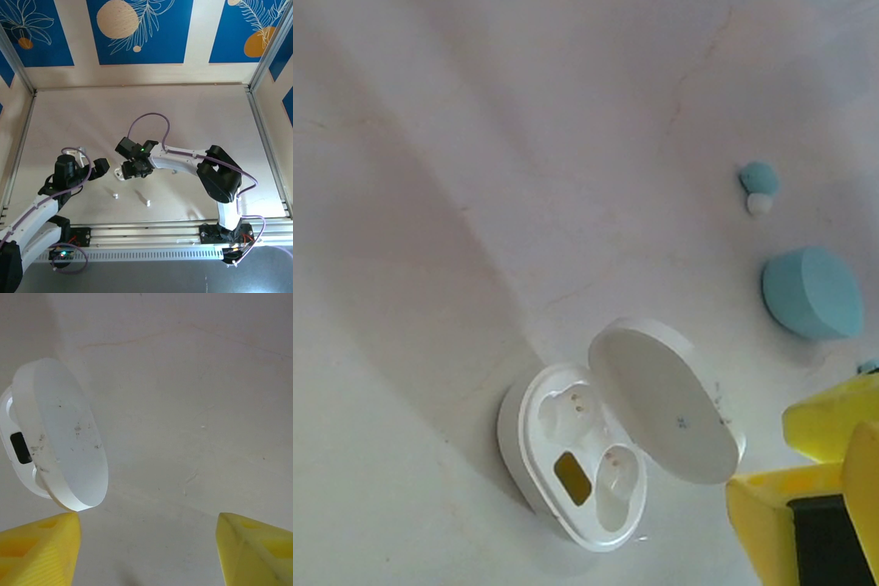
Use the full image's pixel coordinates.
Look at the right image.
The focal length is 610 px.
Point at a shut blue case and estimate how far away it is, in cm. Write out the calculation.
Pixel: (810, 294)
Endpoints: (806, 247), (816, 341)
Size in pixels = √((816 - 806)² + (341 - 247)²) = 95 px
True size ≈ 4.8 cm
Depth = focal length · true size / size in pixels = 610 · 4.8 / 95 = 30.8 cm
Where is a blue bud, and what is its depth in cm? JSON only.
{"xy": [759, 180], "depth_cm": 30.9}
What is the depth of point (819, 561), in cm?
14.5
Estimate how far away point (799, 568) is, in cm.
14.8
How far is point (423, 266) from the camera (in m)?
0.187
